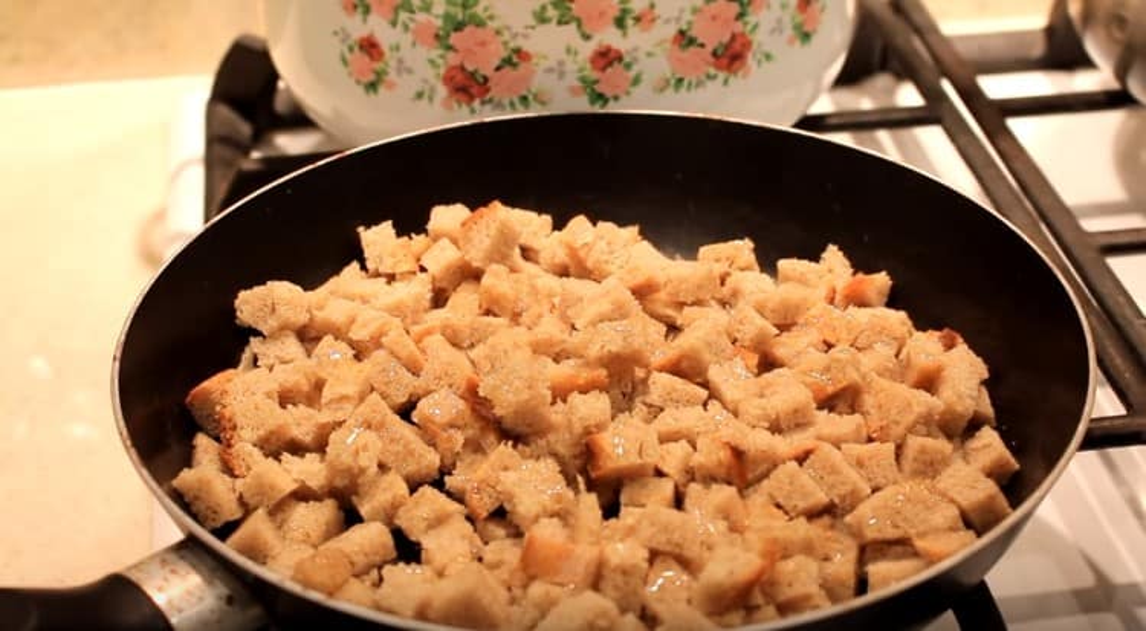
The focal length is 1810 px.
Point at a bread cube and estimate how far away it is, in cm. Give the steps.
Position in the image: (902, 514)
Opposite edges: (844, 520), (957, 508)
Size in pixels = √((957 - 844)² + (520 - 508)²) = 114 px
Physical size ≈ 2.8 cm
Depth = focal length · physical size / size in pixels = 1810 · 2.8 / 114 = 44.5 cm
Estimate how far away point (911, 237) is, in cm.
53.8
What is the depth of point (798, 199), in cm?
56.0
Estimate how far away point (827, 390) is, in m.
0.49
